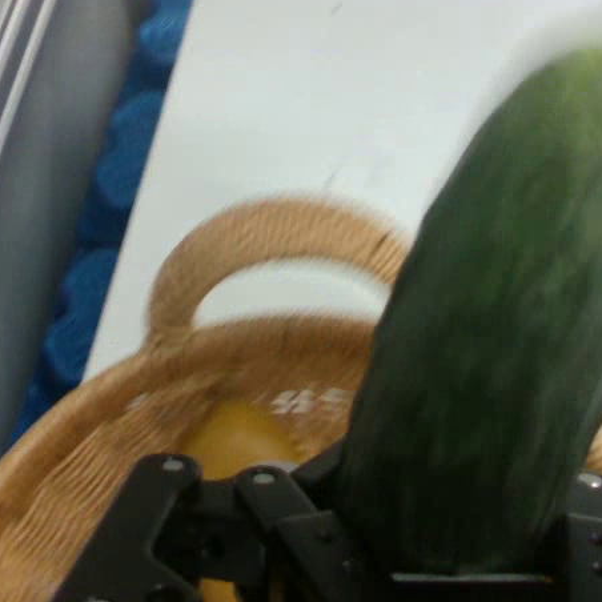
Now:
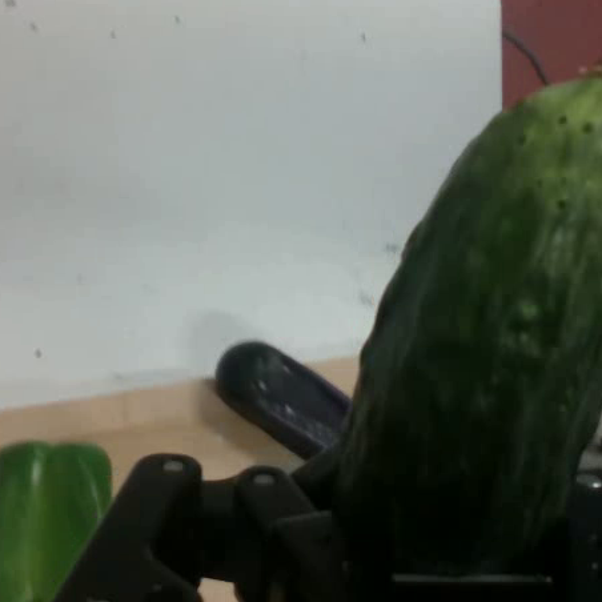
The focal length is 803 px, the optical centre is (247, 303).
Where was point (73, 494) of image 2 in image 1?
out of view
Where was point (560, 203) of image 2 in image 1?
moved
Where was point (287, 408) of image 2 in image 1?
out of view
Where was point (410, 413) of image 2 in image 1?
on the gripper
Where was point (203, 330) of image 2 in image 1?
out of view
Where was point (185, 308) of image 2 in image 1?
out of view
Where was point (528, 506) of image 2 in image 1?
on the gripper
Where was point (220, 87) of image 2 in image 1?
out of view
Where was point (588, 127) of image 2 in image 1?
moved
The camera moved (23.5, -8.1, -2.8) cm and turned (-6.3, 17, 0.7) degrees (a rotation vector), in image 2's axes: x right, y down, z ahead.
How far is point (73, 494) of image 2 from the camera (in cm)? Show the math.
In image 1: out of view, so can't triangulate
Depth ≈ 36.4 cm
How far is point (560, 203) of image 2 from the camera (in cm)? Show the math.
In image 1: it moved, so can't triangulate
Depth ≈ 9.9 cm
